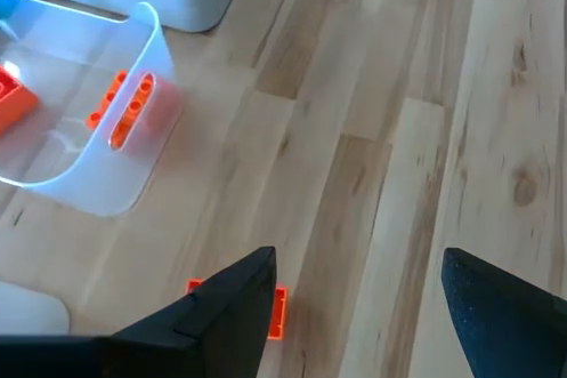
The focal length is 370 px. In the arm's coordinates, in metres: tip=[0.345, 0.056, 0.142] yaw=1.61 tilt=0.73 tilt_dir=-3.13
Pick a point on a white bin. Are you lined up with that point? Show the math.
White bin: pixel (16, 311)
Spot straight below the gripper: (342, 315)
Error right in the image ≈ -0.177 m
Error up in the image ≈ -0.003 m
Image right, in the arm's axes = (cos(yaw), sin(yaw)) = (cos(1.61), sin(1.61)) = (-0.039, 0.999)
Image up, in the arm's axes = (-sin(yaw), cos(yaw)) = (-0.999, -0.039)
Move = error right · image right + error up · image up = -0.177 · (-0.039, 0.999) + (-0.003) · (-0.999, -0.039) = (0.010, -0.177) m
New position = tip + move = (0.345, 0.056) + (0.010, -0.177) = (0.355, -0.121) m
Distance to move = √(0.010² + (-0.177)²) = 0.177 m
Lined up (within 0.02 m)? 0.177 ≥ 0.02, so no
